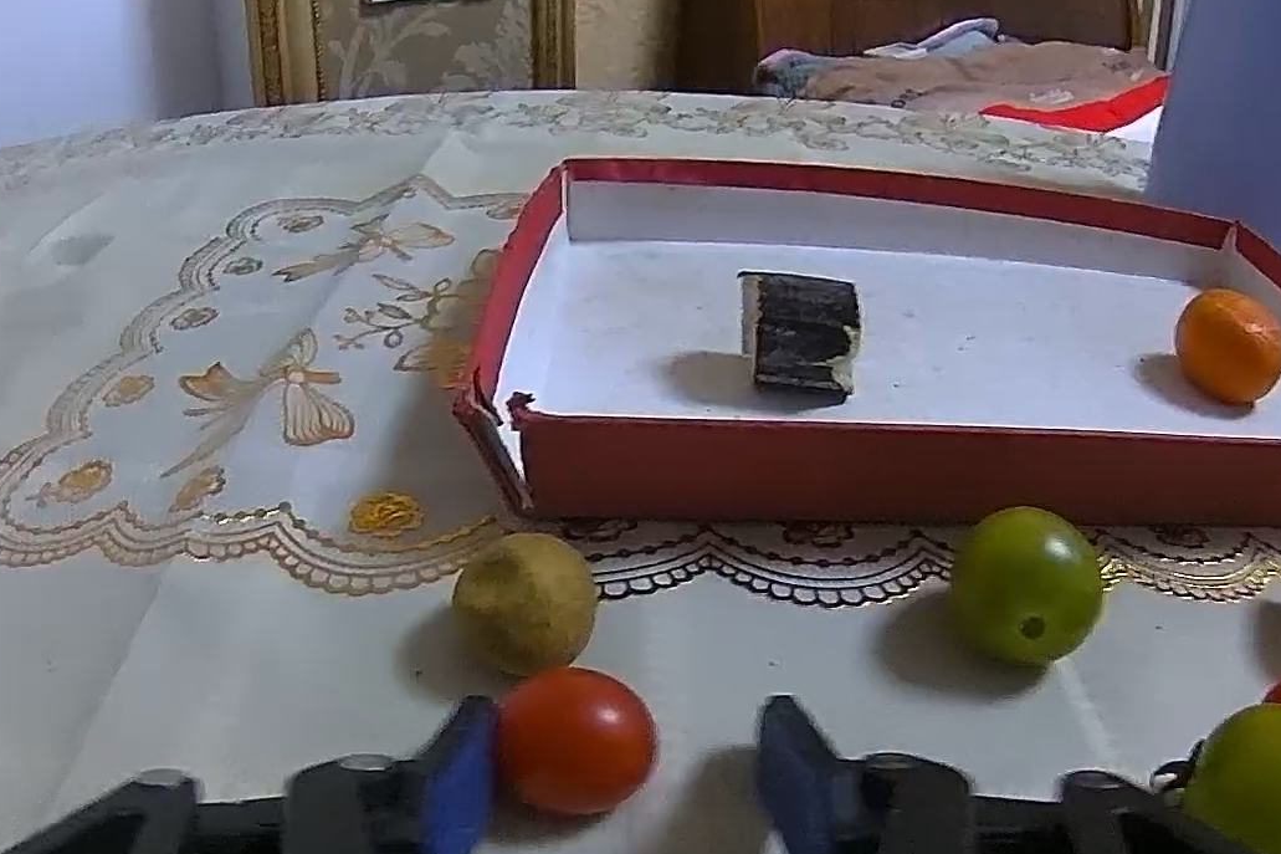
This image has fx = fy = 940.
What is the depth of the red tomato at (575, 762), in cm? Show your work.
Real span: about 2.5 cm
Edges: (575, 668), (575, 814)
Span in the image = 814 - 668 = 146 px
Distance from the camera = focal length * real span / span in the image = 940 * 2.5 / 146 = 16.1 cm
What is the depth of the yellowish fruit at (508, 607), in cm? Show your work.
Real span: about 2.8 cm
Edges: (457, 622), (594, 583)
Span in the image = sqrt((594 - 457)^2 + (622 - 583)^2) = 142 px
Distance from the camera = focal length * real span / span in the image = 940 * 2.8 / 142 = 18.5 cm
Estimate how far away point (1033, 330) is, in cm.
32.3
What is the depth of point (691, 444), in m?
0.206
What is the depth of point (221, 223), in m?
0.414
